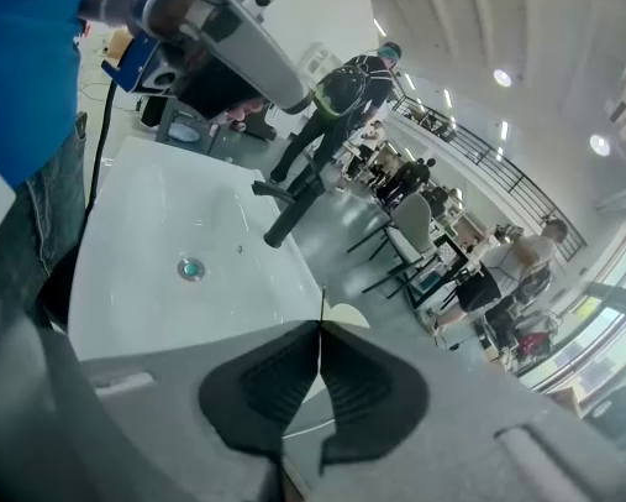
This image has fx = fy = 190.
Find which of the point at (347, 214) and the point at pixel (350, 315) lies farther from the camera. The point at (347, 214).
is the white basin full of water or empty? looks empty
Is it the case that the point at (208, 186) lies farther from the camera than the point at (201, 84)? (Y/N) Y.
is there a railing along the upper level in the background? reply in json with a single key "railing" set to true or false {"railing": true}
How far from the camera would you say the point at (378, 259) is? About 210 centimetres.
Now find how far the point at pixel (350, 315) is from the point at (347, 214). About 235 centimetres.
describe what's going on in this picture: a gripper with dark fingers is pointed at a white sink with a dark faucet, and someone in blue is standing close by on the left. behind it is a big bright room with a grey floor, where several people are standing or working around tables and chairs. there's an upper level with a railing and lights on the ceiling.
